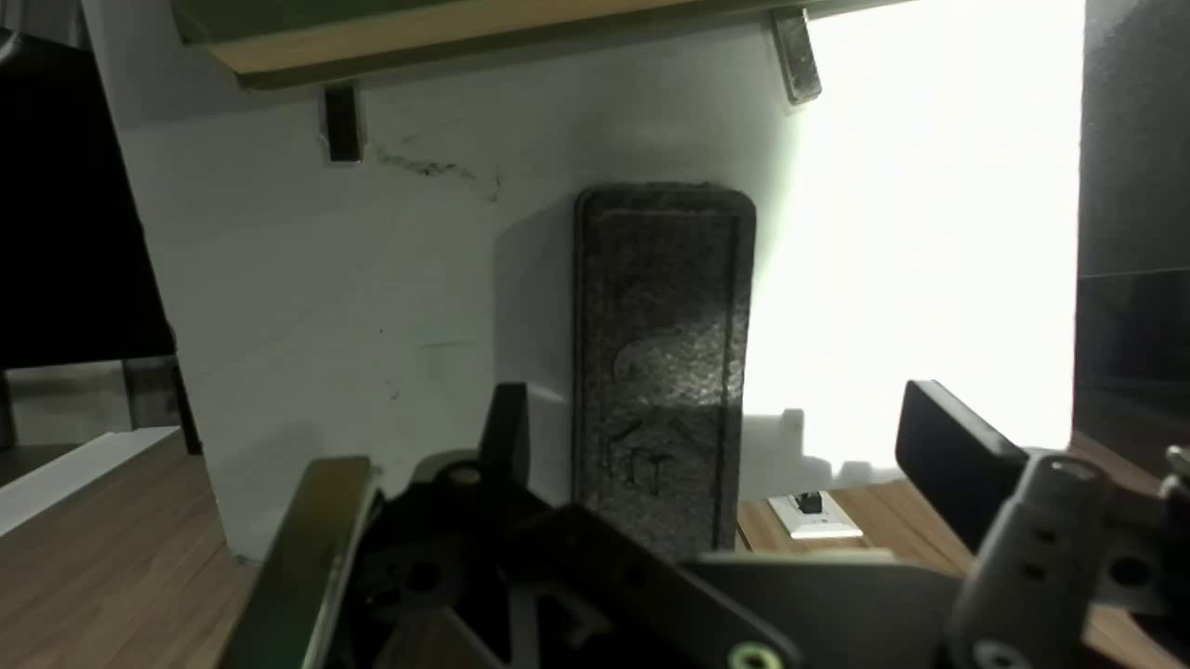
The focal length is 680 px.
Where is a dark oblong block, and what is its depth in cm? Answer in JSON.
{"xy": [663, 353], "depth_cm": 22.2}
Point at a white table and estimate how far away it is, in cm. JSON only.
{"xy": [418, 270], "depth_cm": 22.6}
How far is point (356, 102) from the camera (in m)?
0.215
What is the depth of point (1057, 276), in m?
0.224
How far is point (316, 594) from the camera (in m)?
0.084
